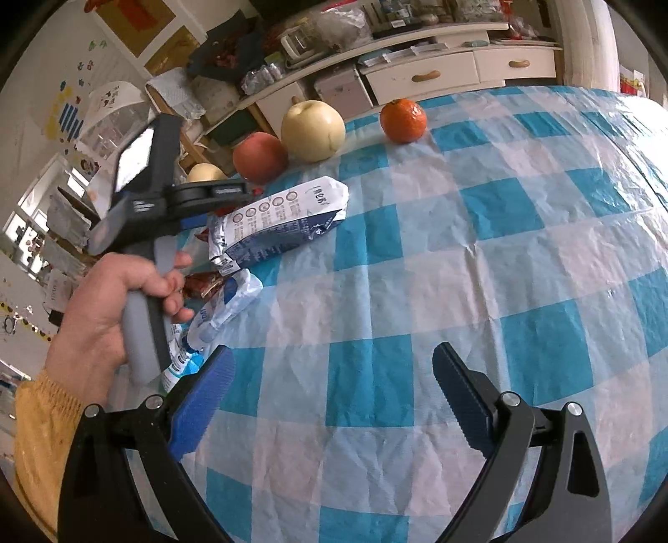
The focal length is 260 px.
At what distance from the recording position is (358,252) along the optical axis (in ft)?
0.654

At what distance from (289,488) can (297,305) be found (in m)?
0.138

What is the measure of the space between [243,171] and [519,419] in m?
0.367

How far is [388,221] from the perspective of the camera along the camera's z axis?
7.94 inches

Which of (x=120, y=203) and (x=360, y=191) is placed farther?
(x=360, y=191)

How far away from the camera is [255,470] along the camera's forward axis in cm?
13.9

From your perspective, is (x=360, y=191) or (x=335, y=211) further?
(x=360, y=191)

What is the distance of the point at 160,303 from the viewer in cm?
16.2

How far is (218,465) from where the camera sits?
0.150 metres

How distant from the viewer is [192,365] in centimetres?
19.8

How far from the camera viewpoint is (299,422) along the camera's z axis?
148 millimetres

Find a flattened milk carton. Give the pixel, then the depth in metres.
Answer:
(284, 217), 0.218 metres

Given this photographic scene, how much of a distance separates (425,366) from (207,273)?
0.710ft

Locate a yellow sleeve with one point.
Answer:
(38, 430)

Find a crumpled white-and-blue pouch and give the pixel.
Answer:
[217, 318]

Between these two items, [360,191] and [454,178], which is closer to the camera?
[454,178]

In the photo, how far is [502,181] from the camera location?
0.170 m

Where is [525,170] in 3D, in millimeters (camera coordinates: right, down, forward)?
(164, -92, 164)

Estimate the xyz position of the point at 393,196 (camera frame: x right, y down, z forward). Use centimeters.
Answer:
(5.0, -7.1, 21.5)

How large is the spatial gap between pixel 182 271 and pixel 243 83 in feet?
3.667
